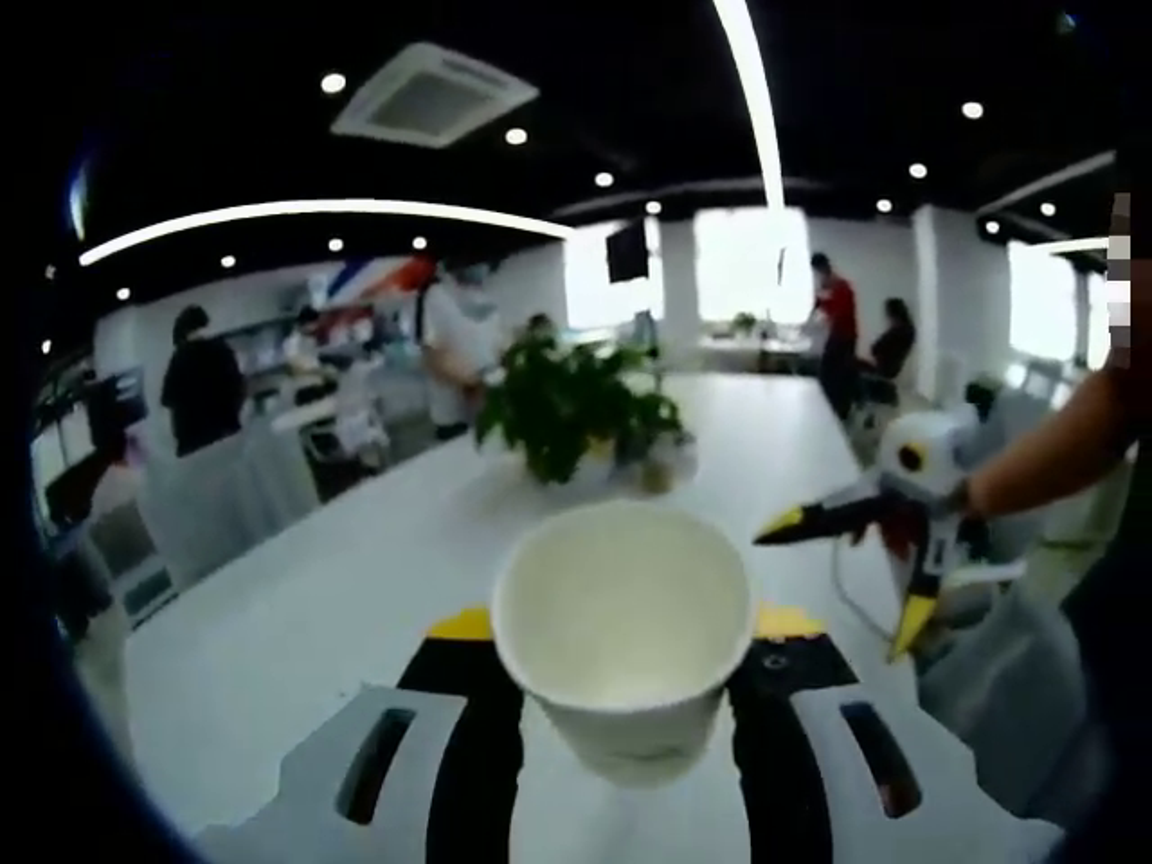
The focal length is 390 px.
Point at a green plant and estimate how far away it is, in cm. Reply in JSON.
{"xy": [562, 400], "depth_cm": 62.1}
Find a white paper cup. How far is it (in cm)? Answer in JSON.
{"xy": [621, 603], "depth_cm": 10.2}
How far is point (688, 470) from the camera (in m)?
0.801
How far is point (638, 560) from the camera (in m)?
0.103
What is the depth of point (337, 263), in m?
3.686
